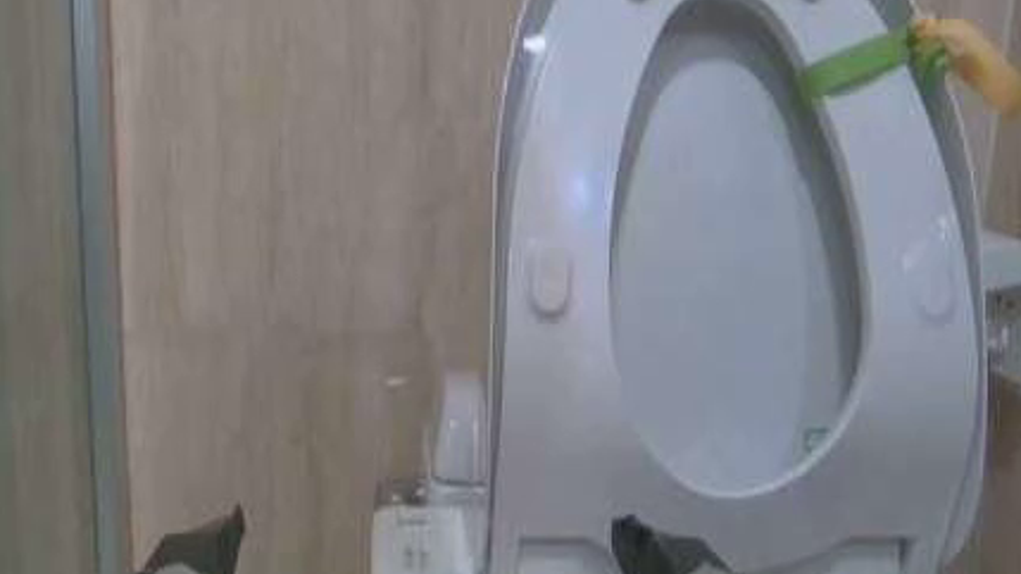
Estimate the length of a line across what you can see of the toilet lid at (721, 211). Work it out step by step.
Actual size ≈ 37.1 cm
Edge pixels: (496, 211), (972, 211)
Size in the image = 972 − 496 = 476 px
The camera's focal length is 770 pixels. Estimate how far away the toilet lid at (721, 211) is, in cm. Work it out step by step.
Distance = focal length × actual size ÷ size in the image = 770 × 37.1 ÷ 476 = 60.0 cm
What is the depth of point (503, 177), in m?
0.60
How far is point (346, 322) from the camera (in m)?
0.94
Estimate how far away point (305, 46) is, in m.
0.89
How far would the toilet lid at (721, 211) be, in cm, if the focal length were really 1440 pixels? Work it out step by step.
Distance = focal length × actual size ÷ size in the image = 1440 × 37.1 ÷ 476 = 112.2 cm
